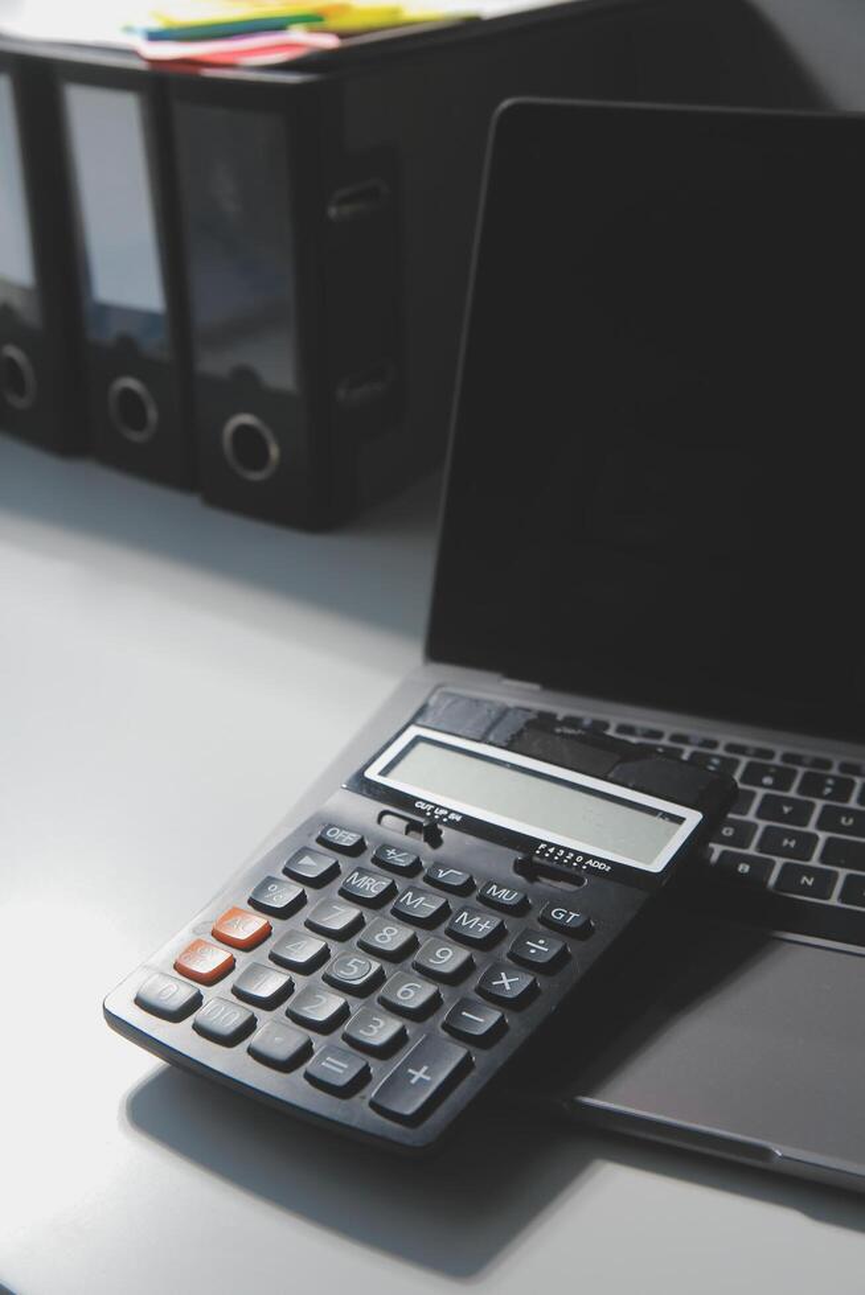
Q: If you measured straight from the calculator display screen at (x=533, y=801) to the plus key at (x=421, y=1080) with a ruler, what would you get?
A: about 12.3 centimeters
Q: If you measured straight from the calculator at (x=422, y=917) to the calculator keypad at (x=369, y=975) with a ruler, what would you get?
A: about 2.7 centimeters
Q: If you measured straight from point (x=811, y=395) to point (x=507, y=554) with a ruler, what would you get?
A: about 12.4 centimeters
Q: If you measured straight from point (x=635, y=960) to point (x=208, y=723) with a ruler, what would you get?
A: about 21.9 centimeters
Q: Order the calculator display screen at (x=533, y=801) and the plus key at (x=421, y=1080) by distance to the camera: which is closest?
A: the plus key
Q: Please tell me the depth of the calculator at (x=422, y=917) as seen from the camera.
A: about 65.3 centimeters
